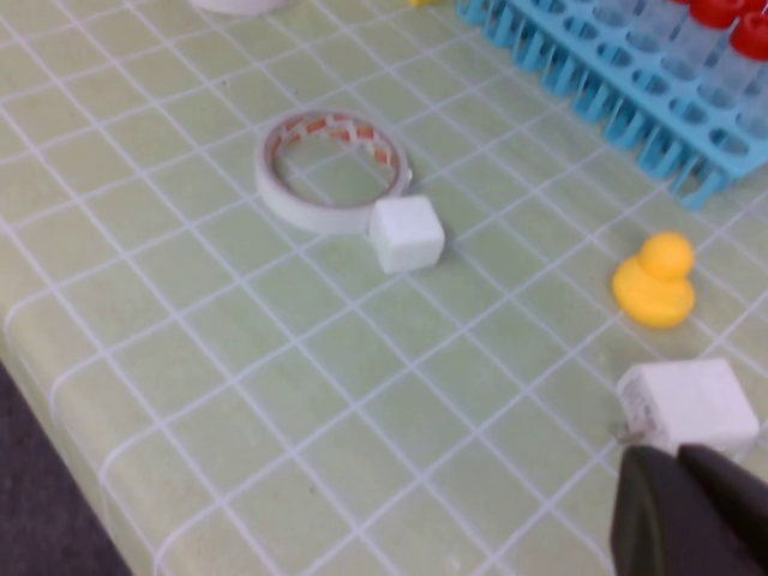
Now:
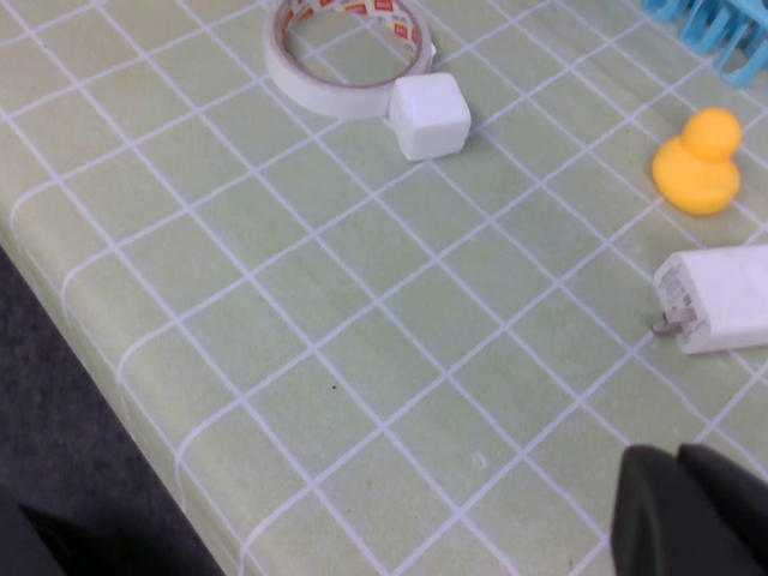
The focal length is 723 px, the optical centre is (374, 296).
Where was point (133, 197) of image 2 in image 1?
[126, 304]
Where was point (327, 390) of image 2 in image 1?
[304, 493]
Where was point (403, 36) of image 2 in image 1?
[383, 161]
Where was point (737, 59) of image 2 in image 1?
[690, 184]
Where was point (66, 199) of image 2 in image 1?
[61, 306]
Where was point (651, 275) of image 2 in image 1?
[613, 384]
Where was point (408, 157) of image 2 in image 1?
[386, 271]
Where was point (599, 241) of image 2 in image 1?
[564, 351]
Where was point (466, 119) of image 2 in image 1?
[440, 237]
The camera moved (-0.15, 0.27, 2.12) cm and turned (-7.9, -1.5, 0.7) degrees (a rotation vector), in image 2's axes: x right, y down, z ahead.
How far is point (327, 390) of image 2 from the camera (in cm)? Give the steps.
In image 1: (304, 493)
Lens distortion: small
Without the rotation = (304, 493) rotated by (7.9, 1.5, -0.7) degrees = (326, 390)
Parallax in x = 326 − 327 = -1 px, too small to triangulate
Depth ≈ 32.8 cm
